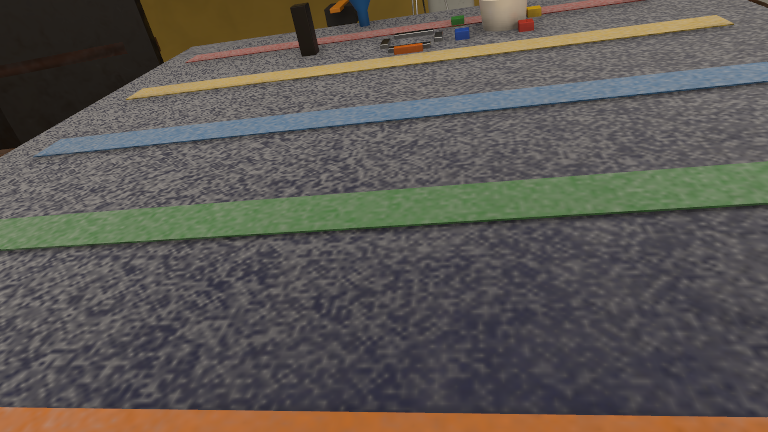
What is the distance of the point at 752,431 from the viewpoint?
256 mm

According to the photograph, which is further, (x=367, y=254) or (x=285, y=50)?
(x=285, y=50)

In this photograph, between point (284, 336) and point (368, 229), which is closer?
point (284, 336)

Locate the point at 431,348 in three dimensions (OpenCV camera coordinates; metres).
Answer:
(0.033, 0.091, 0.343)

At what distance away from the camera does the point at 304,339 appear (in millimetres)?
370

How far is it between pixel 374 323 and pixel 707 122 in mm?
454

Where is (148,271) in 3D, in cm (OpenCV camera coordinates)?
(-22.9, 5.4, 48.2)

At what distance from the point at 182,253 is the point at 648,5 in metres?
1.04

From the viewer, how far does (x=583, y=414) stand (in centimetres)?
28.3

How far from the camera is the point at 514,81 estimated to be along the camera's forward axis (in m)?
0.77

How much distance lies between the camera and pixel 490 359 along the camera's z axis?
327 millimetres

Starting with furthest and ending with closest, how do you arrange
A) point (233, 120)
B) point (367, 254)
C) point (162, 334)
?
point (233, 120), point (367, 254), point (162, 334)

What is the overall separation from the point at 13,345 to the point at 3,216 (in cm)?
31.4

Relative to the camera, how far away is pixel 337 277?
0.43 meters

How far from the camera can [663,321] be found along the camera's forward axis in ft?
1.08

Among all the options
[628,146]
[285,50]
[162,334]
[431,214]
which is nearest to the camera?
[162,334]

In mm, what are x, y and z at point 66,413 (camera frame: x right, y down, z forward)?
(-218, 135, 341)

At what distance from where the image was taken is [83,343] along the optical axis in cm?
40.7

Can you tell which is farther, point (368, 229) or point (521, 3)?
point (521, 3)

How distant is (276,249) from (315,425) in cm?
21.1

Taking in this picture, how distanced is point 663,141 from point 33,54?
1756 mm

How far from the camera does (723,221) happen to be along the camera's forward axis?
0.41 m

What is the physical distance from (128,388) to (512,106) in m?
0.55
